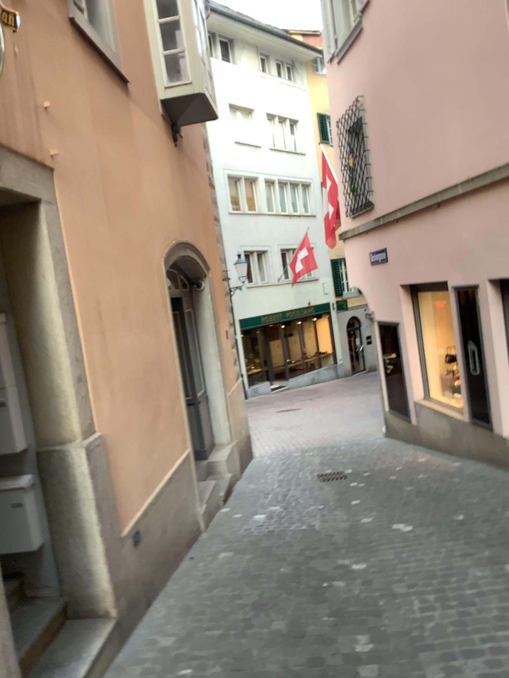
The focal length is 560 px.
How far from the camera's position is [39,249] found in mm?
3086

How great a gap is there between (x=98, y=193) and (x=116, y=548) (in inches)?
92.6

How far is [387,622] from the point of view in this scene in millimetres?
3160

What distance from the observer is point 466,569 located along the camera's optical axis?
374 centimetres

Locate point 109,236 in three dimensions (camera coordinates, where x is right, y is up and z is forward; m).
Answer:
(-1.05, 0.72, 3.97)

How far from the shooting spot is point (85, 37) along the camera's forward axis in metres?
4.03

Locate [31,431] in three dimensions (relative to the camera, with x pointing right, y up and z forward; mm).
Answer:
(-1311, -555, 3270)

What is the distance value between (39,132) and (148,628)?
2979 mm

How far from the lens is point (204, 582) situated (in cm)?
405

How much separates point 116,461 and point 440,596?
220 cm

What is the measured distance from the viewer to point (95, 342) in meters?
3.54

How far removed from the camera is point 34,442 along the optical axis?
10.7 ft

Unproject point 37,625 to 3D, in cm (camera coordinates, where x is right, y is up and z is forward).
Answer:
(-116, -154, 297)

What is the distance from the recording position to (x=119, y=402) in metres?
3.79

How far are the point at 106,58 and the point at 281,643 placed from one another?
4.37 meters

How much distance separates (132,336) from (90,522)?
1461 millimetres

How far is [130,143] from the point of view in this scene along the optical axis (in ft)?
15.6
